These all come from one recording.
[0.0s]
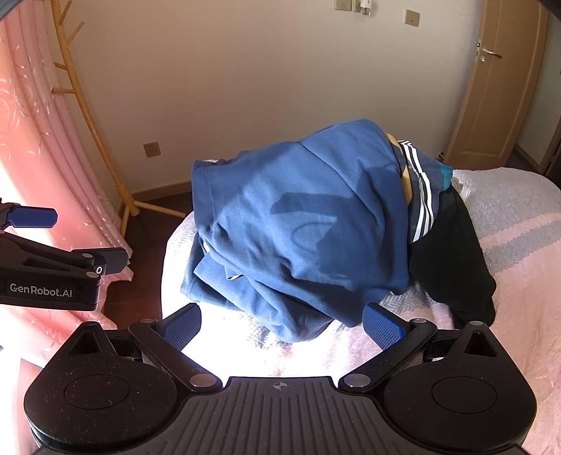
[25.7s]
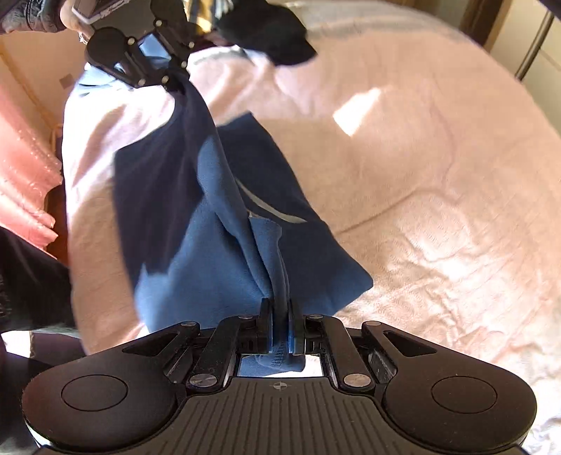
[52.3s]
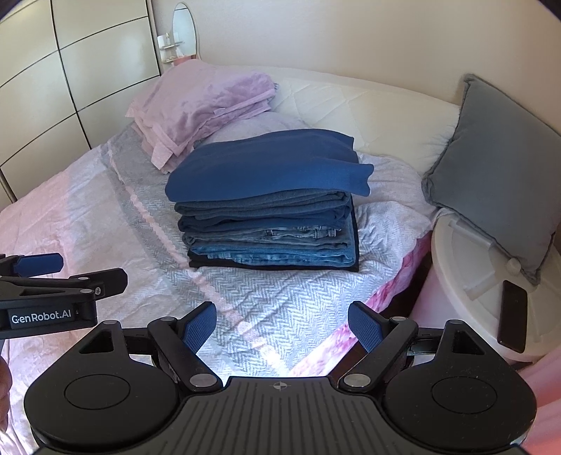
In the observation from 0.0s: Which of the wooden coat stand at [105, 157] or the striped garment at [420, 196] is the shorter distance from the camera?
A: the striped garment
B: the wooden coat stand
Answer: A
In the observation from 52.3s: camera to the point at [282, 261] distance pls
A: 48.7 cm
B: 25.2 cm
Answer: A
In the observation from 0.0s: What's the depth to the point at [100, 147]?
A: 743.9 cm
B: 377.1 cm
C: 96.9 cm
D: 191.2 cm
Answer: C
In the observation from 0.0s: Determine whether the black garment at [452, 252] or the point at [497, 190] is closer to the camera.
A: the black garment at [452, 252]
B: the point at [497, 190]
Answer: A
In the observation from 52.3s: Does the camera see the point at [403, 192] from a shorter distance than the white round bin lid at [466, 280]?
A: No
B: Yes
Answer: A
